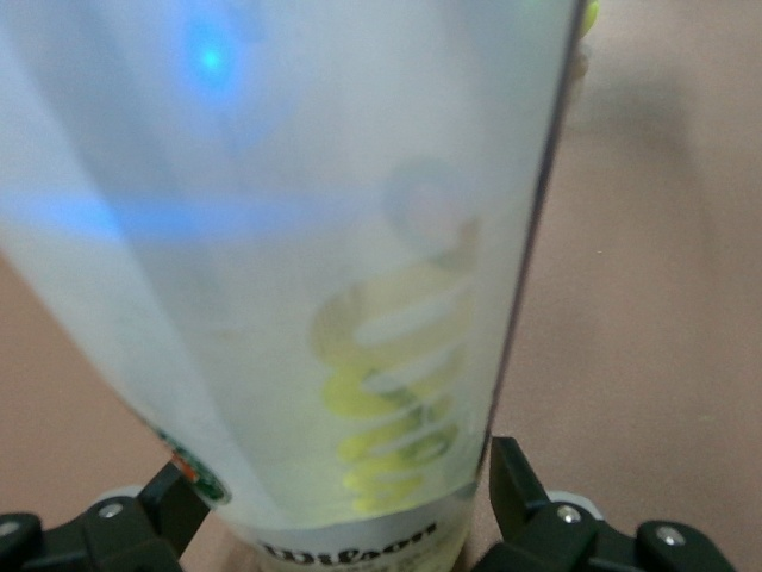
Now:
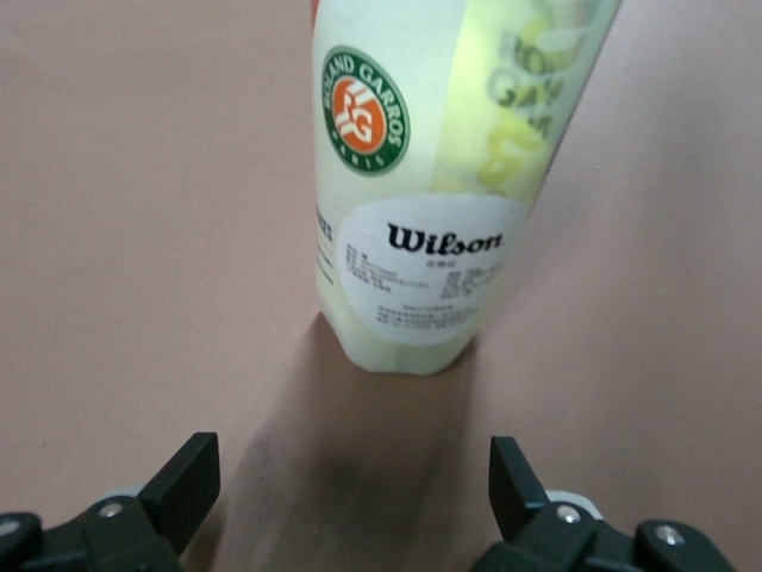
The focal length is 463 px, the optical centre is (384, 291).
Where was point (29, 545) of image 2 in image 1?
on the gripper
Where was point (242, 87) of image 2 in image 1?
hidden
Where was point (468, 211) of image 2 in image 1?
[361, 532]
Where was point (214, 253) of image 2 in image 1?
[147, 452]
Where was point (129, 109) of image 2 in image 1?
hidden
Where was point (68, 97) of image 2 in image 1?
[9, 267]
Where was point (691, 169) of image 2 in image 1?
[702, 241]
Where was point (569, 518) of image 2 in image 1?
on the gripper
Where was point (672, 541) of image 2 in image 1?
on the gripper
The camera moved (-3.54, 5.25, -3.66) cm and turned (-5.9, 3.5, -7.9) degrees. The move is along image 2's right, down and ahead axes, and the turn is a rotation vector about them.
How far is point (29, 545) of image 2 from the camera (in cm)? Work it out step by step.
In image 1: it moves with the camera, so can't triangulate
Depth ≈ 9.6 cm
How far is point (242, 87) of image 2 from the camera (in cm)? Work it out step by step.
In image 1: hidden, so can't triangulate
Depth ≈ 33.2 cm
